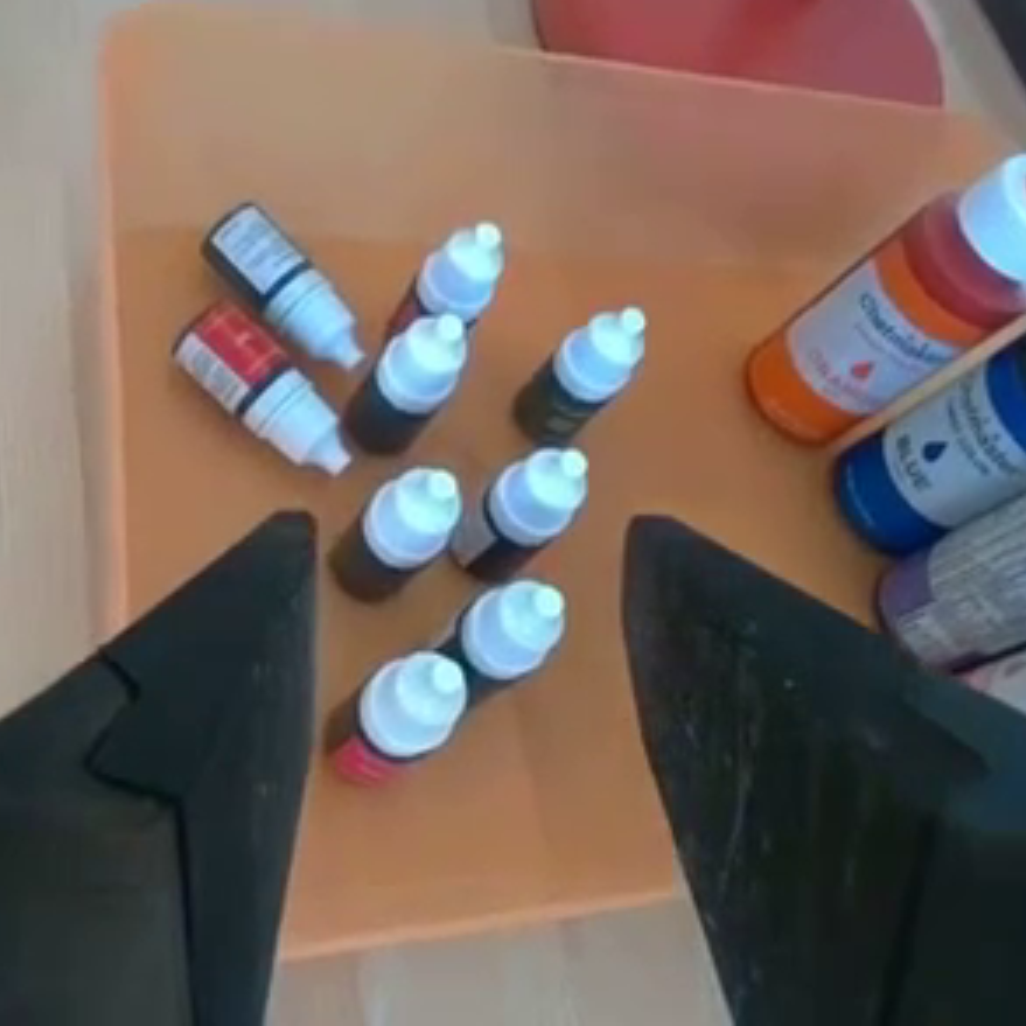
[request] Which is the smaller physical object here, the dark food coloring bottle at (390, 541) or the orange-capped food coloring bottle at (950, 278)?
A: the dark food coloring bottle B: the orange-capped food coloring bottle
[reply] A
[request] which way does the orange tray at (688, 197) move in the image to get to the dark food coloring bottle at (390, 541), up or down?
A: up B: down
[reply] B
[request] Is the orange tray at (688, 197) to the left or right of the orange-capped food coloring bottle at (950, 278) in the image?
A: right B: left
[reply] B
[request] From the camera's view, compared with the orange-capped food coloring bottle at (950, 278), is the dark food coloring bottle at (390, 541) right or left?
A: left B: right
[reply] A
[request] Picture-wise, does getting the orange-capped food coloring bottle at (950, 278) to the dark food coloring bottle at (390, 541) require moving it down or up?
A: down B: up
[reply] A
